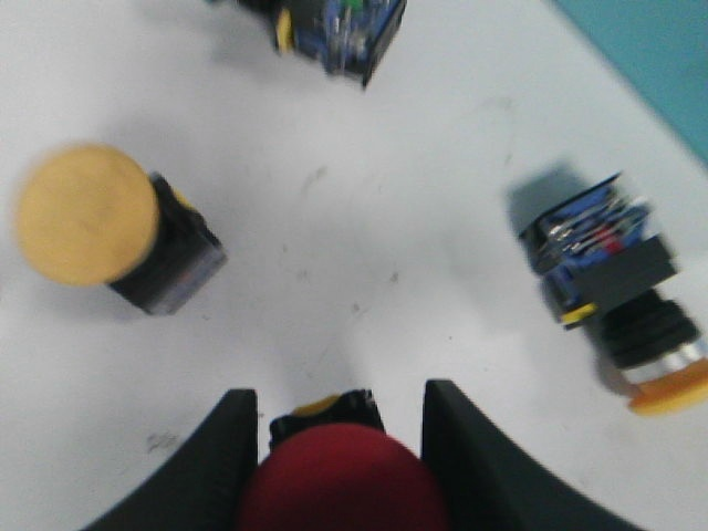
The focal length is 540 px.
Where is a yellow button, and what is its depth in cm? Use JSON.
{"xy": [86, 220], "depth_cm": 14.0}
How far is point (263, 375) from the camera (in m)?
0.207
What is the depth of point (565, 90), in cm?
22.3
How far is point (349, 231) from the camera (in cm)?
21.5
